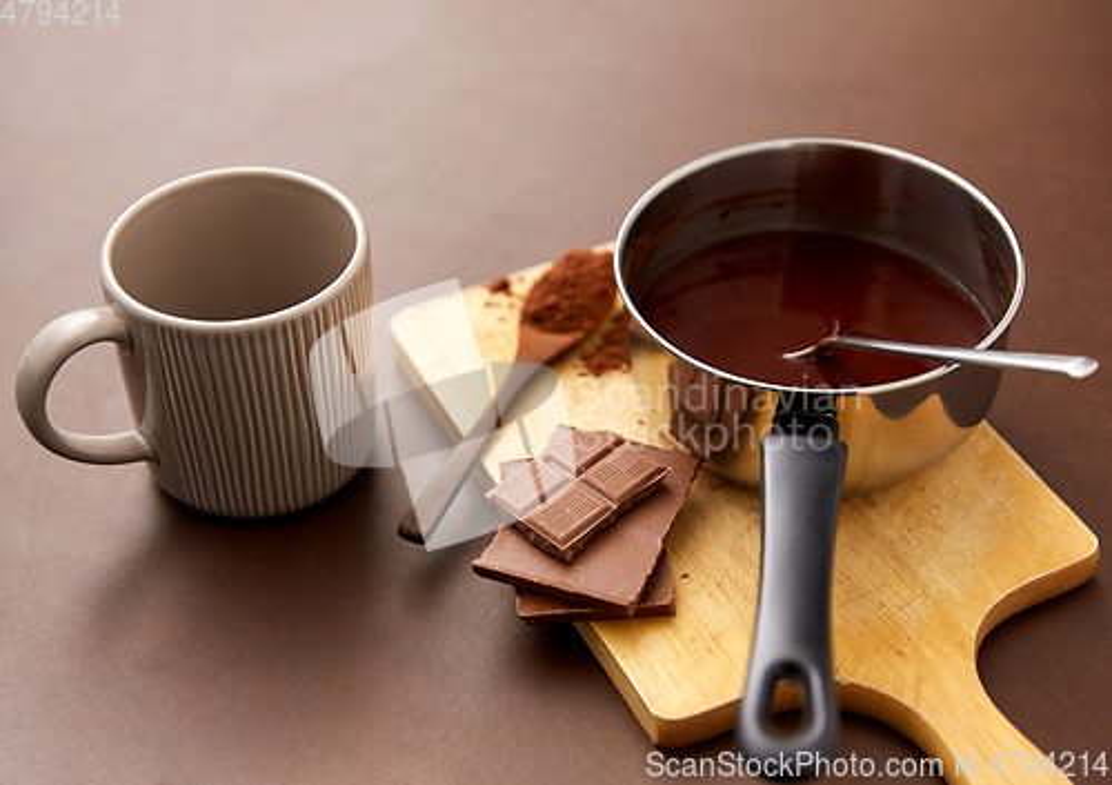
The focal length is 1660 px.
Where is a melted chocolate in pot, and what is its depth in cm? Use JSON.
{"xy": [808, 303], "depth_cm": 68.5}
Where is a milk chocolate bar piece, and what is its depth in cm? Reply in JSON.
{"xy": [606, 552], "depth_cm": 60.8}
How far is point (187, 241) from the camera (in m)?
0.647
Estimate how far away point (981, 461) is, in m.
0.659
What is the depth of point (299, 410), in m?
0.620
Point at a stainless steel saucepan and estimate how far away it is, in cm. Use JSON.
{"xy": [815, 419], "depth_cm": 58.4}
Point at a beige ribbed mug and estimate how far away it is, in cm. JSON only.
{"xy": [221, 339], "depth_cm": 58.7}
